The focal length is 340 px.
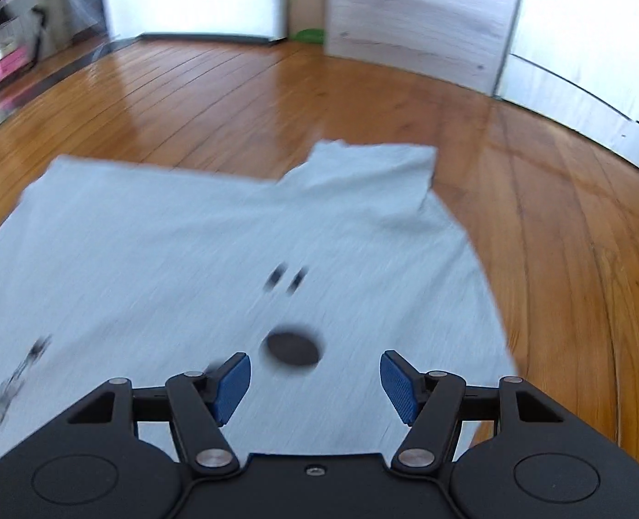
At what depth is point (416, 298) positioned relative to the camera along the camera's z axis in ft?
1.055

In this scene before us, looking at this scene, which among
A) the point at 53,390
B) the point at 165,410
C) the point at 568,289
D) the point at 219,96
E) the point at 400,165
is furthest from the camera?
the point at 219,96

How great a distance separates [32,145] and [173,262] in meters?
0.603

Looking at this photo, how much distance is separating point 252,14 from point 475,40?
2.016 ft

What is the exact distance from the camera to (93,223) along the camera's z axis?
37.5cm

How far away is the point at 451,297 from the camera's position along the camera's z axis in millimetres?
324

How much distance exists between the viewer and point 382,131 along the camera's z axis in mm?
532

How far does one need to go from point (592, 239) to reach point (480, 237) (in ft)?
0.745

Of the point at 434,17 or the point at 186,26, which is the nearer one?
the point at 434,17

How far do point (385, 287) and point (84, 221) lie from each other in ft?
1.273

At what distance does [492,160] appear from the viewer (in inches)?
19.91

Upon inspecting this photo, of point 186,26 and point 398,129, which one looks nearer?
point 398,129

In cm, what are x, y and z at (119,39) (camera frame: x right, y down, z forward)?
(-84.0, -96.0, 105.2)

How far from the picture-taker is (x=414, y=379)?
0.095 meters

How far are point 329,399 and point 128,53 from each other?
1322 mm

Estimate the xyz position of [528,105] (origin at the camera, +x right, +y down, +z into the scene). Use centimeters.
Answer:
(51.6, -39.0, 67.2)

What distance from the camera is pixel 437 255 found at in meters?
0.359

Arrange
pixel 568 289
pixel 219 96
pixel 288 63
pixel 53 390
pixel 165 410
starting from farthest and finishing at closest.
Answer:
pixel 288 63 > pixel 219 96 > pixel 568 289 > pixel 53 390 > pixel 165 410

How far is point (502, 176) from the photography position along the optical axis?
477mm

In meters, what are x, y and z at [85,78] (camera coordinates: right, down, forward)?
(-0.766, -0.620, 0.820)

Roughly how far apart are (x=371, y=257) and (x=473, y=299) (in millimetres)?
115

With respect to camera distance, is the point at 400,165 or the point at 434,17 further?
the point at 434,17

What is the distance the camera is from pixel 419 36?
2.193ft
